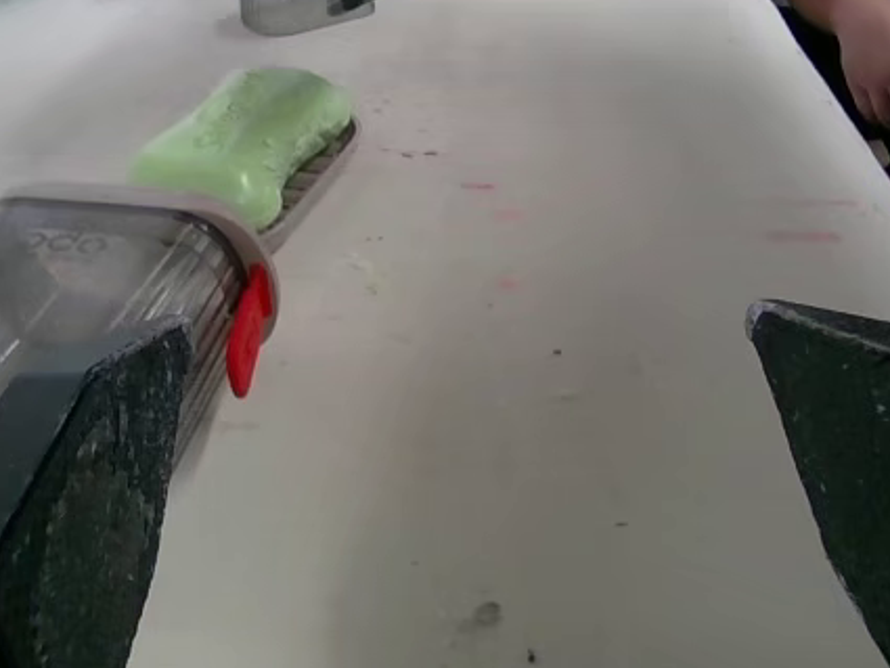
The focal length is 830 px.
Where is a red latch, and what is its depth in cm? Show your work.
Position in the image: (250, 331)
Opposite edges: (231, 388), (265, 269)
Size in the image = sqrt((265 - 231)^2 + (388 - 269)^2) = 124 px
Physical size: about 2.8 cm
Distance = focal length * physical size / size in the image = 830 * 2.8 / 124 = 18.7 cm
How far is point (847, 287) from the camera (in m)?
0.21
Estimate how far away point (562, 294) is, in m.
0.21
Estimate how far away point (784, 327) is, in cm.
9.4
